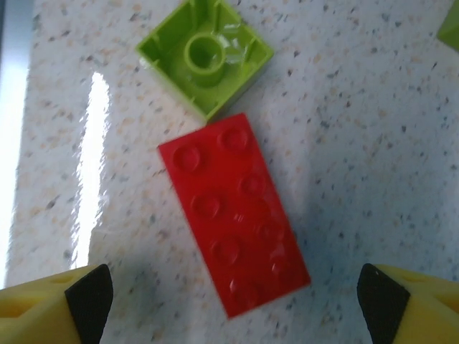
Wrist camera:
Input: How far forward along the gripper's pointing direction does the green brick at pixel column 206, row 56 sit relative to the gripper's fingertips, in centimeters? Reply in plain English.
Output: Along the gripper's pointing direction, the green brick at pixel column 206, row 56 lies ahead of the fingertips by 3.6 centimeters.
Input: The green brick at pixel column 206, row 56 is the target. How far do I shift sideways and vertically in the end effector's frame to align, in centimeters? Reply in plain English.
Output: To line the gripper up with the green brick at pixel column 206, row 56 in its own frame, it should move 1.0 centimeters left and 6.6 centimeters up.
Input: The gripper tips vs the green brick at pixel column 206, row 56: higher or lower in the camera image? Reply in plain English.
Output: In the camera image, the gripper tips appear lower than the green brick at pixel column 206, row 56.
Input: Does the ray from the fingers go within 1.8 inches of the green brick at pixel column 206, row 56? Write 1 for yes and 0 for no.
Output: 0
